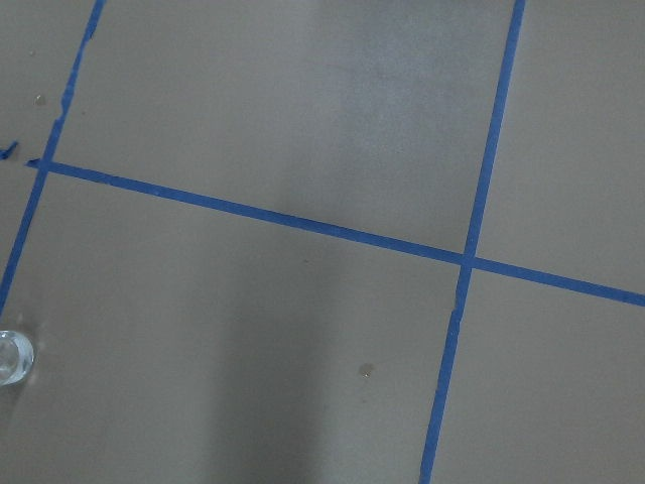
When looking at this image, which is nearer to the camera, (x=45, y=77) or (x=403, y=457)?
(x=403, y=457)

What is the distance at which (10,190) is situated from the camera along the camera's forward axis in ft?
1.437

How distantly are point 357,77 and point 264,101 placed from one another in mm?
91

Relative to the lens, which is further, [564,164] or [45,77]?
[45,77]

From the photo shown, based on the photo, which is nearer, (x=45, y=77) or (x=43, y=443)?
(x=43, y=443)

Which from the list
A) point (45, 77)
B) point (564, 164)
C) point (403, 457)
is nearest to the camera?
point (403, 457)

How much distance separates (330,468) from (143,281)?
0.757 feet

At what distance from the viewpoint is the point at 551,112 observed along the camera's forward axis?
1.407 ft

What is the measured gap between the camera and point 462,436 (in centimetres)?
39.4

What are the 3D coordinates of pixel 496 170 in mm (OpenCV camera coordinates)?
(157, -63, 423)

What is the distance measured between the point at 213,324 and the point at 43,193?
0.669 feet

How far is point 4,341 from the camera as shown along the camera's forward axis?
0.398 m

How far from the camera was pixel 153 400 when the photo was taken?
1.334 feet

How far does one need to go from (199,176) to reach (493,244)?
0.274 meters

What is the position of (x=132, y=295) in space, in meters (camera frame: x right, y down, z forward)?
(-0.172, 0.050, 0.420)

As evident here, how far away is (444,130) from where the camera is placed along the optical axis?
43.0 cm

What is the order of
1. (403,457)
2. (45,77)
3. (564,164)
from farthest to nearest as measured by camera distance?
(45,77) > (564,164) > (403,457)

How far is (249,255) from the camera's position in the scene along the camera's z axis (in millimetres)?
421

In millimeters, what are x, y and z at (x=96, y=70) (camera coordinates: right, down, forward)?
(-221, -165, 451)

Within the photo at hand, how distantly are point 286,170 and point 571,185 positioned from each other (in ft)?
0.847

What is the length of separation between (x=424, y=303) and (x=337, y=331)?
0.266 feet

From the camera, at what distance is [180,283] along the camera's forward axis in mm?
420

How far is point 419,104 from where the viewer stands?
43.4 cm
